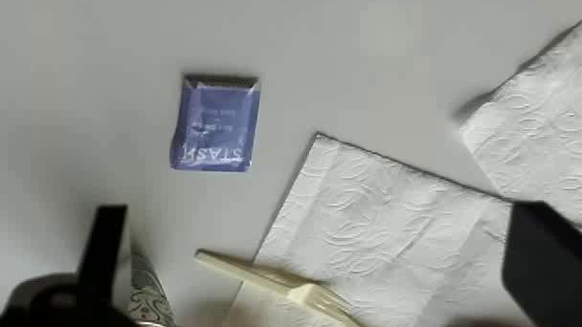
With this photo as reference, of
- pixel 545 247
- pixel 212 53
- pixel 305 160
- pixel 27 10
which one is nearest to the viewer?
pixel 545 247

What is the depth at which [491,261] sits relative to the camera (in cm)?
67.1

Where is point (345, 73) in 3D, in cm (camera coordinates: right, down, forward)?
(4.2, -7.2, 56.9)

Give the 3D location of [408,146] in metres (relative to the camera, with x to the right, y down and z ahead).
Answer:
(0.096, -0.014, 0.607)

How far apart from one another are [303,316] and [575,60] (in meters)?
0.32

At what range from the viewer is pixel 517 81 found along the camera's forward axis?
2.000ft

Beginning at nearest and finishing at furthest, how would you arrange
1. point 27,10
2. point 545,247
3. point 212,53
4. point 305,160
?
point 545,247, point 27,10, point 212,53, point 305,160

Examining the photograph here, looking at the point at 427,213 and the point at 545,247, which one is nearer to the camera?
the point at 545,247

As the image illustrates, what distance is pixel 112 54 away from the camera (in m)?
0.51

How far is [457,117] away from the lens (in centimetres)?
61.0

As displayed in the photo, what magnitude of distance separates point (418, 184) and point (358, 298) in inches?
4.69

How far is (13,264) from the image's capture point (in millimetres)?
561

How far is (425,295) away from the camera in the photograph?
0.67 metres

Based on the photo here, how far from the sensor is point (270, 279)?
24.39 inches

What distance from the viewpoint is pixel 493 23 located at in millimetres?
585

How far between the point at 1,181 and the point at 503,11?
41.9 cm

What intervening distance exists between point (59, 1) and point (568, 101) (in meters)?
0.42

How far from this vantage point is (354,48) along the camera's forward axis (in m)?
0.56

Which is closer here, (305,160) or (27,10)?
(27,10)

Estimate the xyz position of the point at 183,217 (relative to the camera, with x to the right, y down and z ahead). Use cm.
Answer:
(-9.1, 4.5, 58.3)

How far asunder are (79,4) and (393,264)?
1.155ft

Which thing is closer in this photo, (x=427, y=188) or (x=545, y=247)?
(x=545, y=247)

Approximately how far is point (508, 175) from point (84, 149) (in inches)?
14.24
